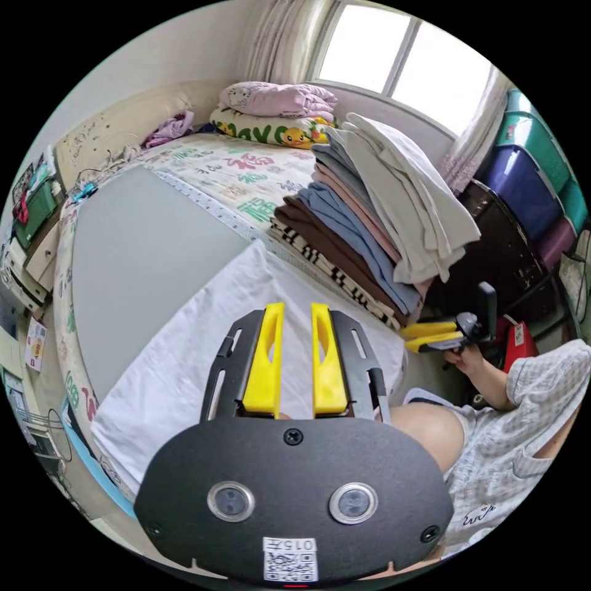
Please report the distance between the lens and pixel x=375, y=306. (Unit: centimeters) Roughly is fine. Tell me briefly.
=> From the viewpoint of this photo, pixel x=375, y=306 is 36 centimetres away.
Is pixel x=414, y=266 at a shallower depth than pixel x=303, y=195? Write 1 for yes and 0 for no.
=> 1
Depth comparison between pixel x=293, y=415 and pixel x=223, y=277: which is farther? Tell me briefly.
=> As for pixel x=293, y=415 and pixel x=223, y=277, the farther away is pixel x=223, y=277.
